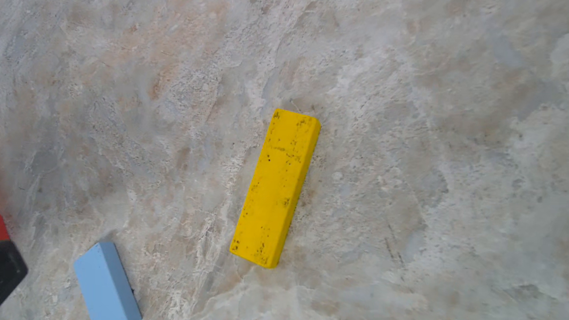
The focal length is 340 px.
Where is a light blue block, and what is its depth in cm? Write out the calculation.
Location: (111, 307)
Edge pixels: (84, 298), (129, 283)
Size in the image = √((129 − 84)² + (298 − 283)²) = 47 px
Actual size ≈ 3.3 cm
Distance from the camera = focal length × actual size ÷ size in the image = 340 × 3.3 ÷ 47 = 23.9 cm
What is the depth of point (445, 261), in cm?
18.7
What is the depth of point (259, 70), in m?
0.25
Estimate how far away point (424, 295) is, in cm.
18.7
